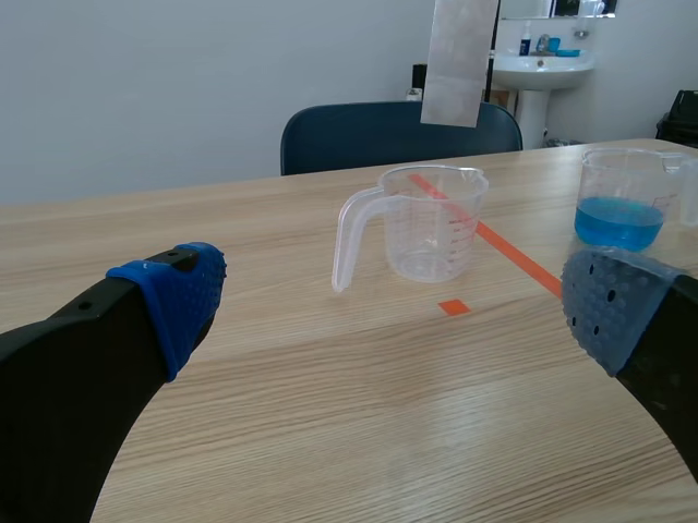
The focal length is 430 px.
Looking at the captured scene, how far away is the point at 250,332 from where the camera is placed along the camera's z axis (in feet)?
1.10

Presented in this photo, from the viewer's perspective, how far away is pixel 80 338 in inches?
2.66

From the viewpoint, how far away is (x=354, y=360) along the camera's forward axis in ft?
1.00

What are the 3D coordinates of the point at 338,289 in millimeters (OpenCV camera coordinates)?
(-12, 17, 367)

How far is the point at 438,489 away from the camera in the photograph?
22.1cm

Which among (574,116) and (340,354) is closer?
(340,354)

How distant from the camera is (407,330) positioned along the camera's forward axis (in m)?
0.33

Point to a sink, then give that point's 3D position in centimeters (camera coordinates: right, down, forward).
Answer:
(540, 65), at (99.9, -108.6, 226.4)

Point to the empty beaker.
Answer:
(431, 223)

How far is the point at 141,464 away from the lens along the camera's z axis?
23.7 centimetres

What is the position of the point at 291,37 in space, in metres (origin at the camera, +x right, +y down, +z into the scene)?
(-0.184, -0.700, 1.284)

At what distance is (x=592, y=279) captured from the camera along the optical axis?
97 mm

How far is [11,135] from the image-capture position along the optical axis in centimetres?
90.6

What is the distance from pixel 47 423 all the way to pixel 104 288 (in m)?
0.03

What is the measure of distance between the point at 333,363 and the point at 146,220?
0.35 meters

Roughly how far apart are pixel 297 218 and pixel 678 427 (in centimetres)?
47.0

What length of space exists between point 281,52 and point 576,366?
1.25m

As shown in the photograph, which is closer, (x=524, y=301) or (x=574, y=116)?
(x=524, y=301)

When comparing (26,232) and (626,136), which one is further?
(626,136)
